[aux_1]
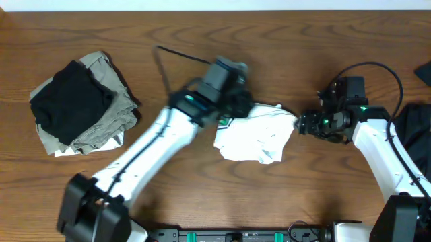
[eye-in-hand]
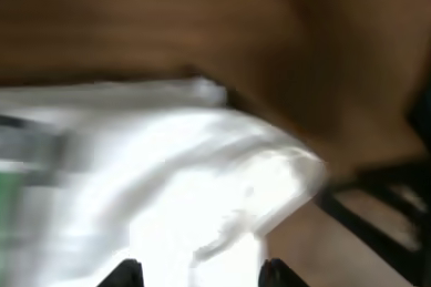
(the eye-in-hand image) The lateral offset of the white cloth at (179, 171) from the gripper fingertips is 0.017 metres left.
